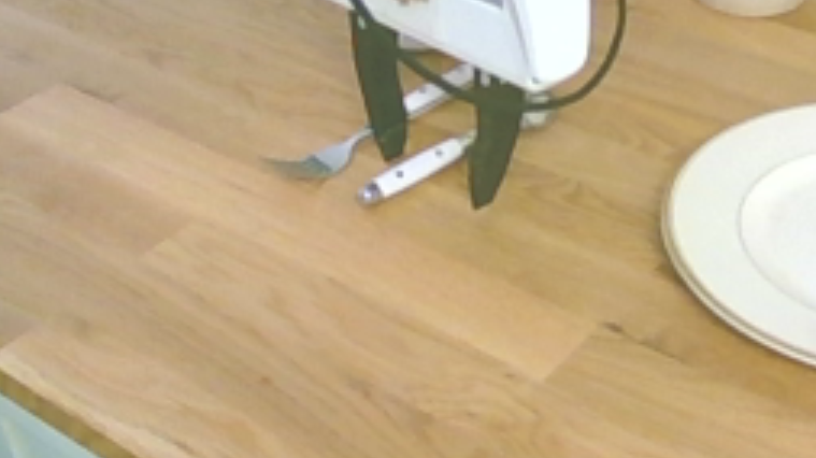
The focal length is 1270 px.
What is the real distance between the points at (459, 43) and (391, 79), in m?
0.098
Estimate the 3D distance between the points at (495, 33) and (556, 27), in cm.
3.7
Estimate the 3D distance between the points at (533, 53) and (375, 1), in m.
0.125
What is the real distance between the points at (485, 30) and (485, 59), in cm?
1.7
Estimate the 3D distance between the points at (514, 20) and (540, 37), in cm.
1.9
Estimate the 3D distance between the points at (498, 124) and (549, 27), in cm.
8.2
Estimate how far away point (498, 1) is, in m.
0.643
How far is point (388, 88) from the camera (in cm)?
75.9
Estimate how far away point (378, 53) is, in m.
0.741
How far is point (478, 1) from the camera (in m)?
0.649
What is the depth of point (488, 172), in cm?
71.4
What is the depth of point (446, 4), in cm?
66.8
